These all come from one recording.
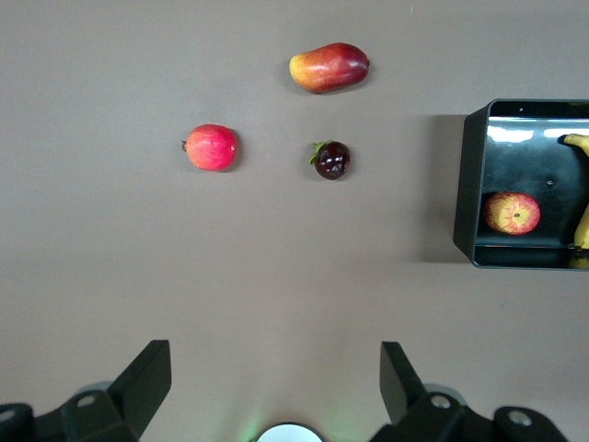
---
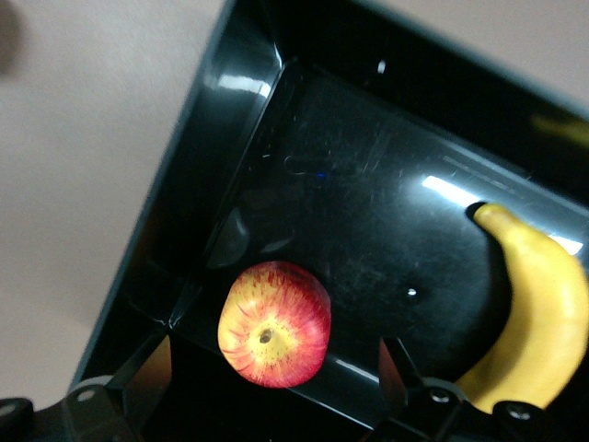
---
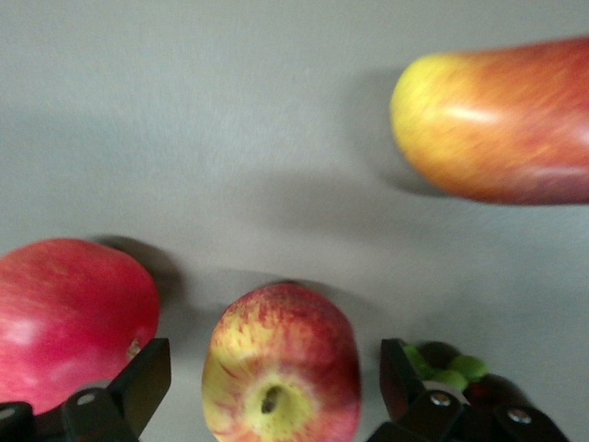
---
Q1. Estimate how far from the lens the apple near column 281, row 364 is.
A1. Judging by eye, the apple near column 281, row 364 is 13.2 centimeters from the camera.

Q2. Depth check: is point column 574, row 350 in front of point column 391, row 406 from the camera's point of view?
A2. No.

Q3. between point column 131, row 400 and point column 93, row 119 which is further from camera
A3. Between point column 131, row 400 and point column 93, row 119, the one lying at greater depth is point column 93, row 119.

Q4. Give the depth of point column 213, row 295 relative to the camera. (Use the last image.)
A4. The depth of point column 213, row 295 is 19.6 centimeters.

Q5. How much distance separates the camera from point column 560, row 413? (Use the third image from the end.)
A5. Point column 560, row 413 appears at a camera distance of 67.7 centimeters.

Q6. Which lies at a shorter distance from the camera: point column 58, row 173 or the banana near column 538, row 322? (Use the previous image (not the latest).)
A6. Of point column 58, row 173 and the banana near column 538, row 322, nearest the camera position is the banana near column 538, row 322.

